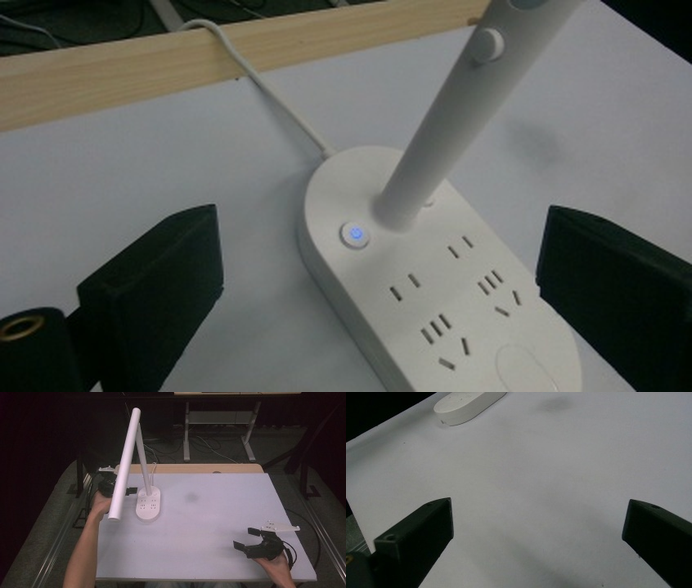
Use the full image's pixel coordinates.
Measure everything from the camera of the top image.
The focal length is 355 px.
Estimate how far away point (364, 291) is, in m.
0.17
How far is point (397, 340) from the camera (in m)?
0.16
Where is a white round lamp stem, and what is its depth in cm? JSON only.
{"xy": [444, 123], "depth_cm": 13.3}
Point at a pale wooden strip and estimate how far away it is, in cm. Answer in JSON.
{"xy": [165, 67], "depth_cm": 28.8}
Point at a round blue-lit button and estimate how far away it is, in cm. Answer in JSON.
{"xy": [354, 234], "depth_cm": 18.4}
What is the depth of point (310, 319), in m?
0.19
